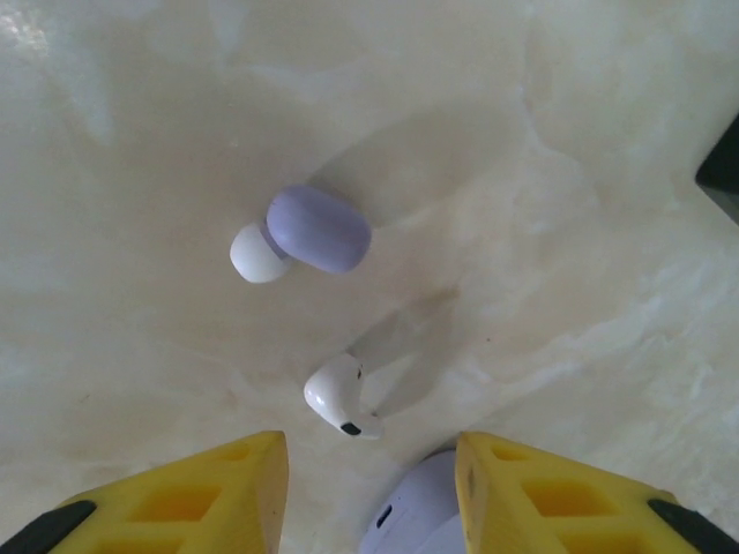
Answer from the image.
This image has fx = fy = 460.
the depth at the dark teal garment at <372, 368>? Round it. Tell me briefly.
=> I don't see a dark teal garment.
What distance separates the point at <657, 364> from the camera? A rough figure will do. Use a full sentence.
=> The distance from the camera to the point at <657, 364> is 172 mm.
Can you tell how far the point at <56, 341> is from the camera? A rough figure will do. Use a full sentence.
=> The range from the camera to the point at <56, 341> is 90 mm.
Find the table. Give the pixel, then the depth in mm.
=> <577, 173>, 118 mm
